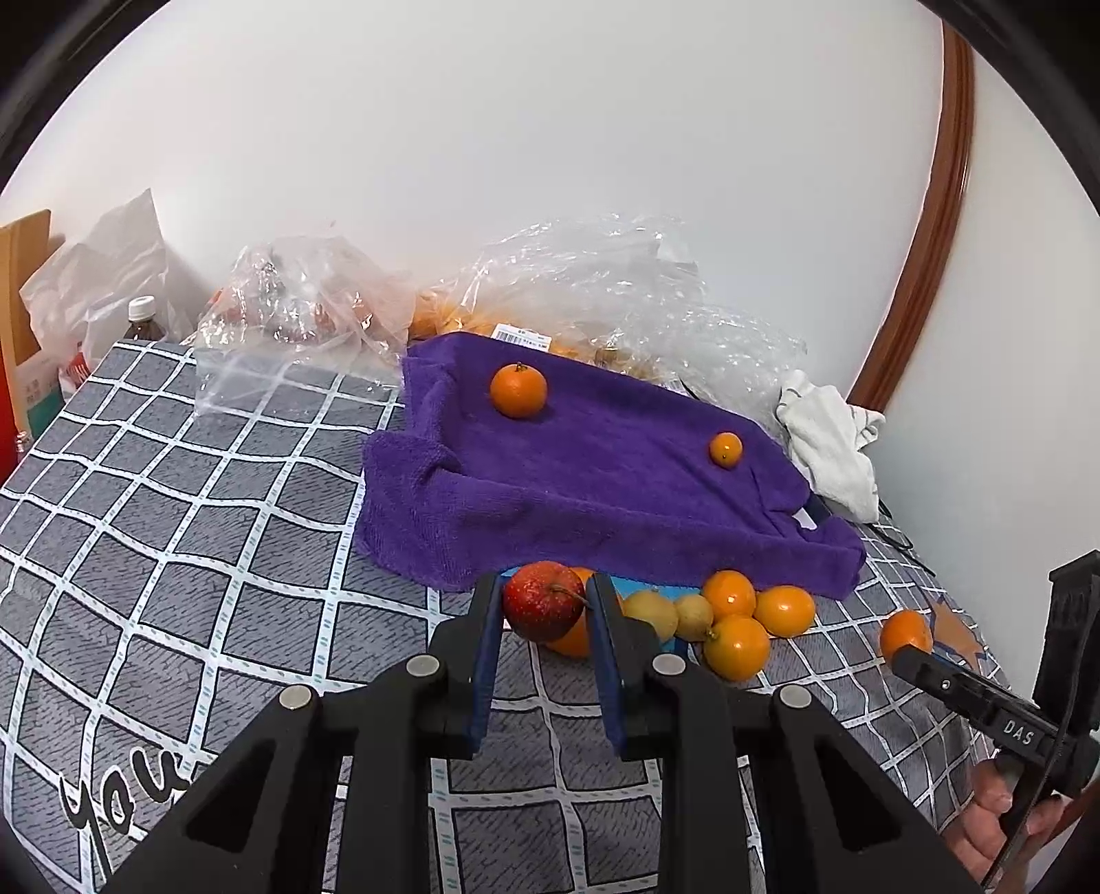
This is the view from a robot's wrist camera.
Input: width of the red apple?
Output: 2.1 cm
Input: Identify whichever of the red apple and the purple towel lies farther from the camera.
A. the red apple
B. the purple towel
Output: B
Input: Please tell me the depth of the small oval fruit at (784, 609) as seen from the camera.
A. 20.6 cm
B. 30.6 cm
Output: A
